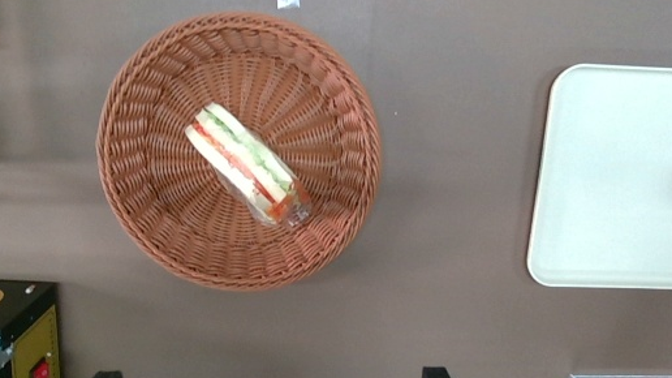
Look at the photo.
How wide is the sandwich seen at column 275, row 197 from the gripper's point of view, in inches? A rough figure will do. 2 in.
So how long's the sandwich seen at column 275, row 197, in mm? 163 mm.
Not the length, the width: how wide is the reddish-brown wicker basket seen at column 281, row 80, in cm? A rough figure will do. 29 cm.
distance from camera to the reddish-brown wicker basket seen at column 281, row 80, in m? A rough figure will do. 0.55 m.
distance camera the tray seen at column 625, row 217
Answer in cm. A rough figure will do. 60 cm.
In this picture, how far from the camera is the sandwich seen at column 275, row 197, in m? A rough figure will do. 0.47 m.
